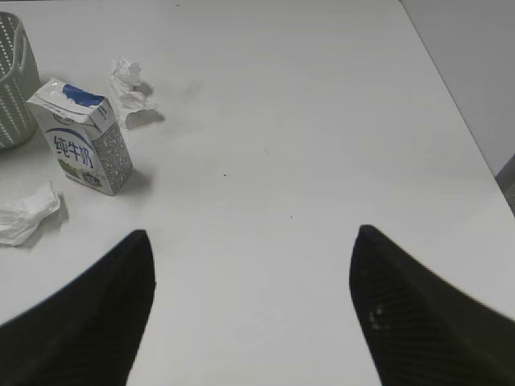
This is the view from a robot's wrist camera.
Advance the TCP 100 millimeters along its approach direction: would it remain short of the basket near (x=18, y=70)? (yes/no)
Yes
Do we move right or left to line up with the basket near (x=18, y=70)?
For the basket near (x=18, y=70), it's left.
